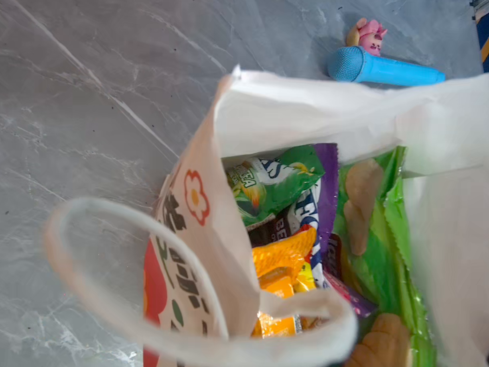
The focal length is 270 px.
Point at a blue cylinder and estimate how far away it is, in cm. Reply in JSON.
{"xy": [353, 65], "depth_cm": 38.1}
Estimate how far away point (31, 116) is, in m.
0.290
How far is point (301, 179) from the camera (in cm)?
21.2
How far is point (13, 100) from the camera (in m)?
0.286
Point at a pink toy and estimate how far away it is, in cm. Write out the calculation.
Pixel: (366, 35)
Edge pixels: (351, 29), (382, 40)
Span in pixels = √((382 - 351)² + (40 - 29)²) = 33 px
True span ≈ 4.9 cm
Distance = focal length × true span / span in pixels = 270 × 4.9 / 33 = 40.1 cm
